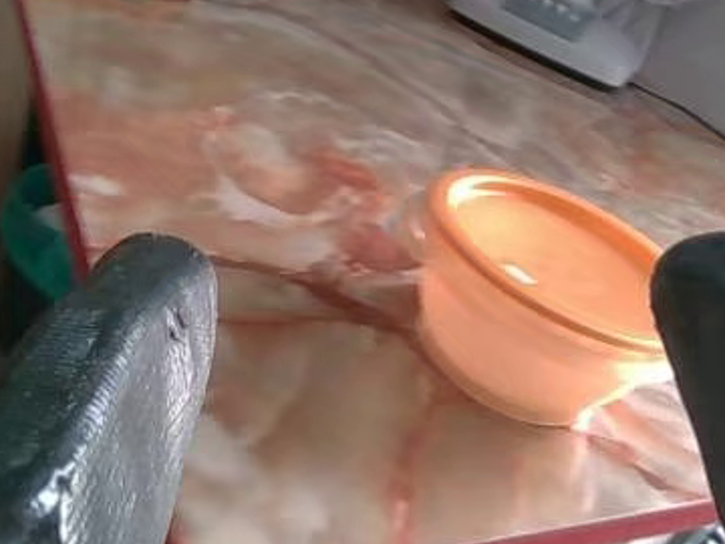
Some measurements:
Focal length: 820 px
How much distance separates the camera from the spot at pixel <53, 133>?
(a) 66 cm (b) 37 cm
b
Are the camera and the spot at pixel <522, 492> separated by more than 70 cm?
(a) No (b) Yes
a
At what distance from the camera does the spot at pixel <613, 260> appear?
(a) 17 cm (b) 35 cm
b
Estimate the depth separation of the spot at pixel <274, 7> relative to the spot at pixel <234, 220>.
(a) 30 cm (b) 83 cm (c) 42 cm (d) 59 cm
a
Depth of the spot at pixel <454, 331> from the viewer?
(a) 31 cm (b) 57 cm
a
